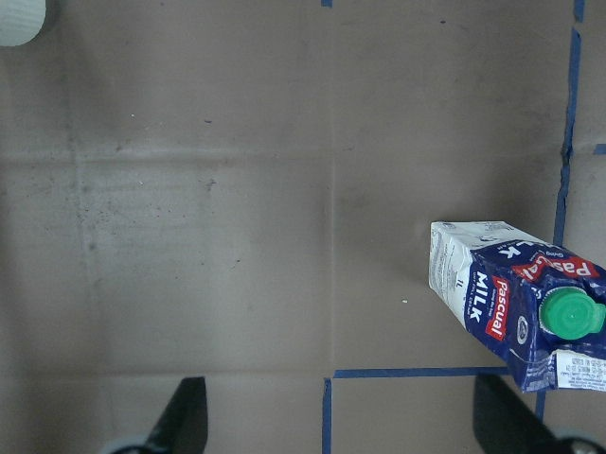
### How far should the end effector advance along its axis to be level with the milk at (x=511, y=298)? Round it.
0.13 metres

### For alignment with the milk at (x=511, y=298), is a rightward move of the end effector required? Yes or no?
Yes

